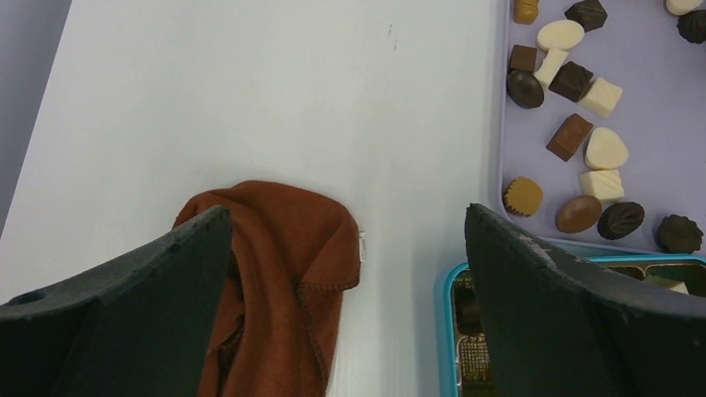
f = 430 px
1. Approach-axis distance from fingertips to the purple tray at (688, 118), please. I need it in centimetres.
Roughly 17.3 cm
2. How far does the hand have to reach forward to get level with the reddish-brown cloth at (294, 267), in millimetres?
Roughly 70 mm
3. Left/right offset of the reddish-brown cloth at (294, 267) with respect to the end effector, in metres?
Left 0.043 m
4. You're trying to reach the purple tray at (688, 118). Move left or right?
Right
